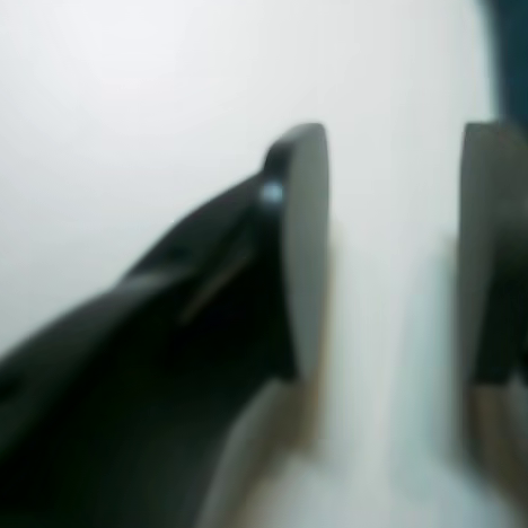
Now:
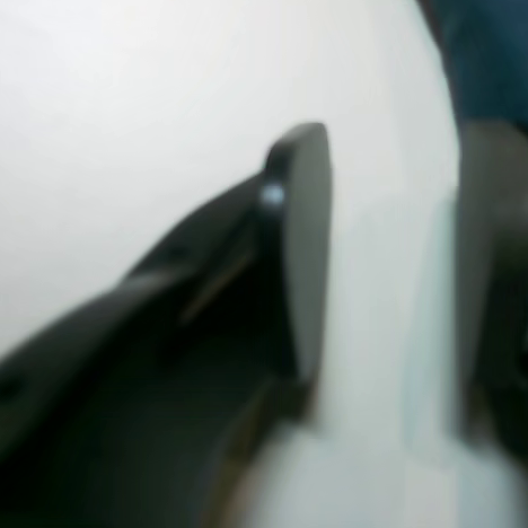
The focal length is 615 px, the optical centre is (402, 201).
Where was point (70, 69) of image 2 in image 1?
[149, 58]
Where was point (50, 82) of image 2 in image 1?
[132, 69]
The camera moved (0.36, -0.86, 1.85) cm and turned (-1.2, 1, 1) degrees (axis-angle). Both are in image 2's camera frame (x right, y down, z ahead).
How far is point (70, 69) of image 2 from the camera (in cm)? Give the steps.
In image 1: (149, 58)
Lens distortion: small
With the camera's turn undone = (149, 58) rotated by (1.2, -1, -1) degrees = (132, 48)
Disparity in x = 132 - 70 = 62 px
Pixels from centre = 132 - 402 = -270 px
Depth = (focal length * move right - pixels from centre * move ahead) / disparity = (615 * 0.36 - (-270) * 1.85) / 62 = (221.4 - (-499.5)) / 62 = 720.9 / 62 = 11.6 cm
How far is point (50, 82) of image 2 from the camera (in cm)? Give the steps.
In image 1: (132, 69)
Lens distortion: small
With the camera's turn undone = (132, 69) rotated by (1.2, -1, -1) degrees = (115, 59)
Disparity in x = 115 - 50 = 65 px
Pixels from centre = 115 - 402 = -287 px
Depth = (focal length * move right - pixels from centre * move ahead) / disparity = (615 * 0.36 - (-287) * 1.85) / 65 = (221.4 - (-530.95)) / 65 = 752.35 / 65 = 11.6 cm
